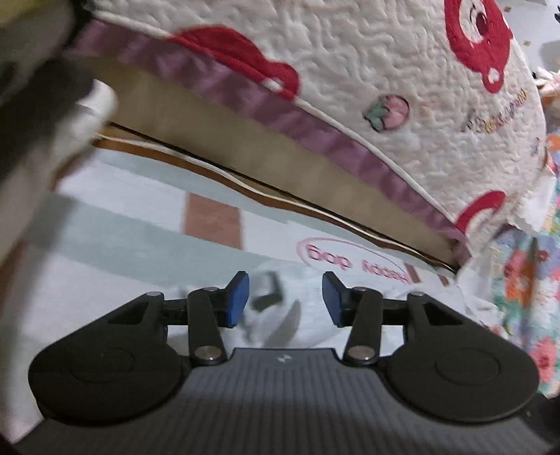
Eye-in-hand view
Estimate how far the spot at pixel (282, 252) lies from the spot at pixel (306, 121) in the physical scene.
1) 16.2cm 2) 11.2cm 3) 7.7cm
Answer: 1
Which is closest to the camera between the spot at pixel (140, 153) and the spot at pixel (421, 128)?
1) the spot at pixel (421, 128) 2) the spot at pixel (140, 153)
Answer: 2
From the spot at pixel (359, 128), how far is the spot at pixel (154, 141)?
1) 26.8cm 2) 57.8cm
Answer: 1
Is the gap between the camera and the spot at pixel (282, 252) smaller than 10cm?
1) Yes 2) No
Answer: 2
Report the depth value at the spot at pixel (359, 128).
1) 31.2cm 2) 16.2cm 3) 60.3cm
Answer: 1
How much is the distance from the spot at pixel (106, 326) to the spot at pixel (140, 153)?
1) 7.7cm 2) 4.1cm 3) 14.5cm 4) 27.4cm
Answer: 4
